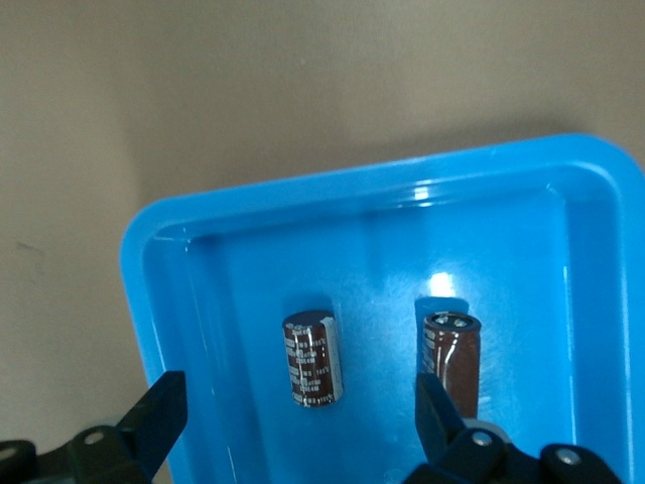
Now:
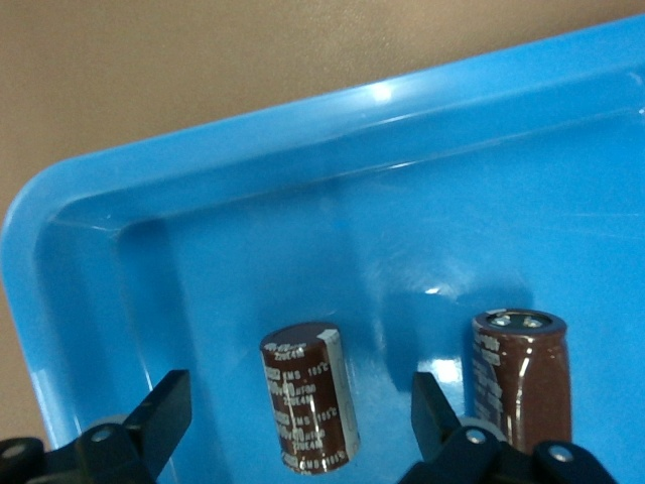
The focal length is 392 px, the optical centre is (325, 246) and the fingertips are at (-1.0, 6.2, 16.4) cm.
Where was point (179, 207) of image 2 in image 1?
[232, 227]
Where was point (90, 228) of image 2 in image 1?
[172, 240]
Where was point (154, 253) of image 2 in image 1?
[212, 256]
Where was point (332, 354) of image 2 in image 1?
[328, 333]
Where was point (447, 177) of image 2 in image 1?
[416, 221]
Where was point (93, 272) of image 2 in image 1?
[172, 267]
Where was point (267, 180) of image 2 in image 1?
[292, 215]
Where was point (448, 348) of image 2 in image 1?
[408, 332]
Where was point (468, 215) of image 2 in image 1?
[427, 246]
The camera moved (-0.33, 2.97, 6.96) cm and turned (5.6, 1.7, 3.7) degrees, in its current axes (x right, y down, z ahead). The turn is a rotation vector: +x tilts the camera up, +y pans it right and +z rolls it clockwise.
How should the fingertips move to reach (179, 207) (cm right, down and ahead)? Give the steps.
Match in image 1: (232, 227)
Lens distortion: small
With the camera's turn undone = (232, 227) rotated by (-5.6, -1.7, -3.7) degrees = (220, 272)
Disparity in y = 272 - 207 = 65 px
Pixels from centre = 272 - 246 = 26 px
Depth = (focal length · move down - pixels from centre · move ahead) / disparity = (392 · 2.97 - 26 · 6.96) / 65 = (1164.24 - 180.96) / 65 = 983.28 / 65 = 15.1 cm
Right of the camera = (x - centre x) · depth / focal length = (179 - 325) · 15.1 / 392 = -5.6 cm
Down from the camera = (y - centre y) · depth / focal length = (207 - 246) · 15.1 / 392 = -1.5 cm
From the fingertips = (right, down, depth) - fingertips = (-5.6, -1.5, 15.1) - (-1.0, 6.2, 16.4) = (-4.6, -7.7, -1.3) cm
Between the fingers? no
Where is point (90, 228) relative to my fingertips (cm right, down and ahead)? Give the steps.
Match in image 1: (172, 240)
Lens distortion: small
With the camera's turn undone = (172, 240) rotated by (-5.6, -1.7, -3.7) degrees = (159, 289)
Disparity in x = 159 - 90 = 69 px
Pixels from centre = 159 - 325 = -166 px
Depth = (focal length · move right - pixels from centre · move ahead) / disparity = (392 · (-0.33) - (-166) · 6.96) / 69 = (-129.36 - (-1155.36)) / 69 = 1026 / 69 = 14.9 cm
Right of the camera = (x - centre x) · depth / focal length = (90 - 325) · 14.9 / 392 = -8.9 cm
Down from the camera = (y - centre y) · depth / focal length = (228 - 246) · 14.9 / 392 = -0.7 cm
From the fingertips = (right, down, depth) - fingertips = (-8.9, -0.7, 14.9) - (-1.0, 6.2, 16.4) = (-7.9, -6.9, -1.5) cm
Between the fingers? no
